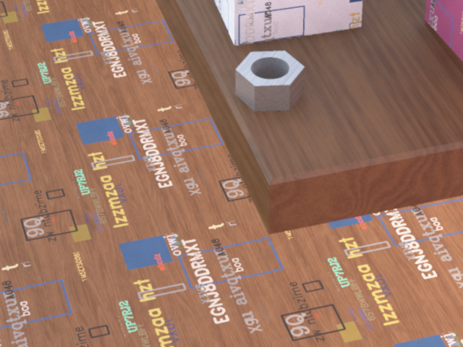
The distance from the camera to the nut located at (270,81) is 606mm.
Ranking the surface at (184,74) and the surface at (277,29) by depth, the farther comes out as the surface at (184,74).
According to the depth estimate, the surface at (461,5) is 628mm from the camera.
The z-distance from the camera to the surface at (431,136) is 598mm.
